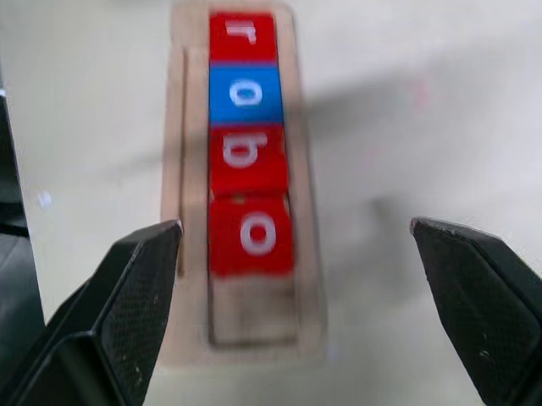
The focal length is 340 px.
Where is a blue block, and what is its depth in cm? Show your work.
Position in the image: (246, 96)
Opposite edges: (209, 94), (280, 93)
Apparent span = √((280 − 209)² + (94 − 93)²) = 71 px
True span ≈ 3.0 cm
Depth = focal length × true span / apparent span = 340 × 3.0 / 71 = 14.4 cm
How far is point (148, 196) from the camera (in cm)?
13.6
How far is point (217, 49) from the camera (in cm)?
14.7
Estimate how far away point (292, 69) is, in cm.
15.3
